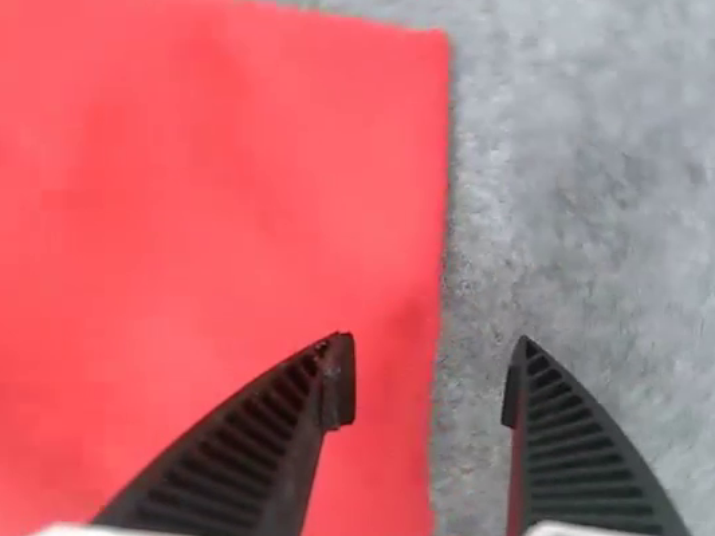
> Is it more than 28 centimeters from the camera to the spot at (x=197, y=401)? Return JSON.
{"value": false}
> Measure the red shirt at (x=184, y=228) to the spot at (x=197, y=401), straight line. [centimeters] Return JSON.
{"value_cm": 5.2}
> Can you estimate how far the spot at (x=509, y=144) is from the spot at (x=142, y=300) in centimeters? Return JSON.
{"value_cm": 12.0}
